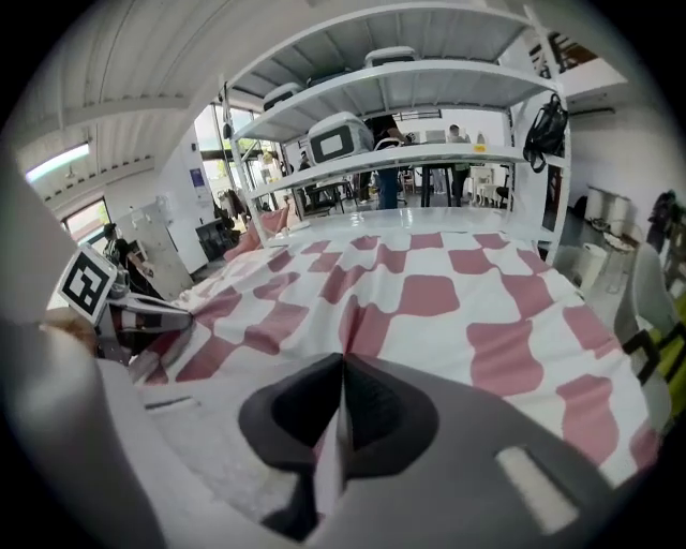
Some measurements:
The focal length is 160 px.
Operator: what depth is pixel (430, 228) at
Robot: 0.781 metres.
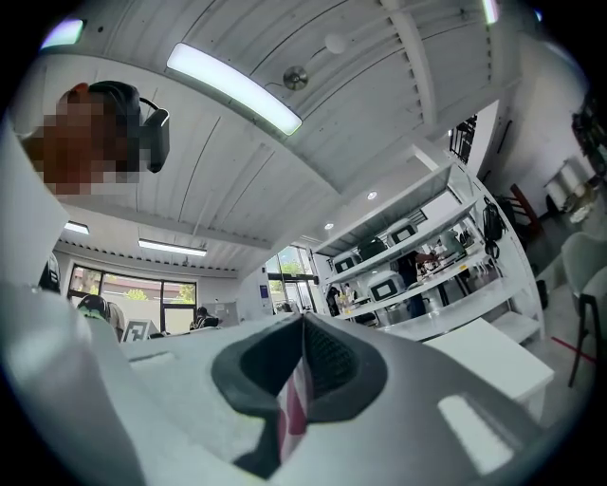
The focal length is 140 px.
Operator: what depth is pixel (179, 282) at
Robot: 3.333 metres.
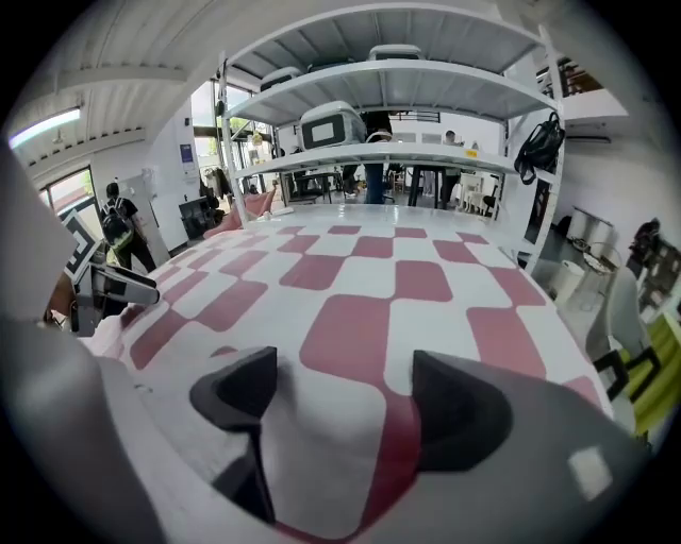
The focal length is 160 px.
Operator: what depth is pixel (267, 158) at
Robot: 0.881 metres.
